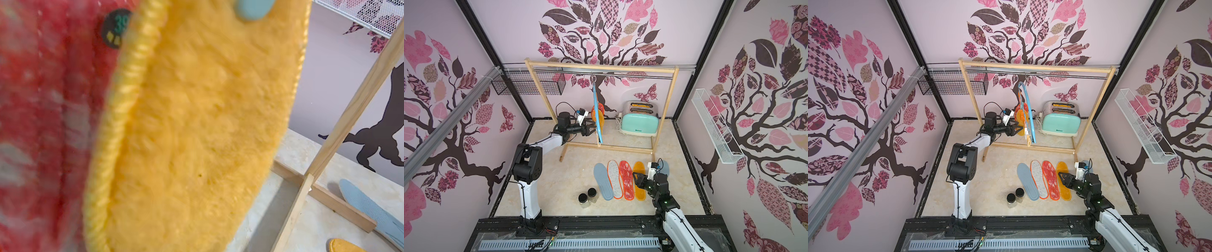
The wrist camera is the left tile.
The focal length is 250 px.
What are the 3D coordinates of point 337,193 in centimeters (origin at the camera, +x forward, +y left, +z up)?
(49.6, -29.3, -13.5)

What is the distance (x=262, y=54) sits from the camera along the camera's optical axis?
0.289 feet

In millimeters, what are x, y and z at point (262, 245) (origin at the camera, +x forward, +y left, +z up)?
(349, -91, -167)

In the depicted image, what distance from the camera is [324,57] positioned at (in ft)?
2.071

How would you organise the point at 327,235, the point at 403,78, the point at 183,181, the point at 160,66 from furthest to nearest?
the point at 403,78
the point at 327,235
the point at 183,181
the point at 160,66

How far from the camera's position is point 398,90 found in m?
0.576

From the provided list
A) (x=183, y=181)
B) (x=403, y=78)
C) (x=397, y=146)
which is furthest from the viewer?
(x=397, y=146)

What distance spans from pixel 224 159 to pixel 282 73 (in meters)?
0.041

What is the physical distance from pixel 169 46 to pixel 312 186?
1.532 ft

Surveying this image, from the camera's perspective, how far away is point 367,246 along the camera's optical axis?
394 millimetres

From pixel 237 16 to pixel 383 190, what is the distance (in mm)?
652

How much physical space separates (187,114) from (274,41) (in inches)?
1.52

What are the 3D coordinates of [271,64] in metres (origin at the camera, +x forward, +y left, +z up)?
(0.092, -0.026, 0.021)

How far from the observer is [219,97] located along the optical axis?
8.9 centimetres

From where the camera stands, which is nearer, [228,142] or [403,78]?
[228,142]

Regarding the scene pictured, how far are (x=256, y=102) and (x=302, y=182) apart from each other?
42.2 cm

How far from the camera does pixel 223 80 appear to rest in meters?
0.086

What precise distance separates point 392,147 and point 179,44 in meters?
0.769

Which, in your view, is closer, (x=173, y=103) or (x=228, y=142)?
(x=173, y=103)

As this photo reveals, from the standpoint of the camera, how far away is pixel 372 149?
653mm

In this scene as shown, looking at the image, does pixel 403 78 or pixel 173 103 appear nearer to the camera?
pixel 173 103

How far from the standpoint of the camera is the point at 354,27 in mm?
578

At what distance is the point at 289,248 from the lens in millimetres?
355
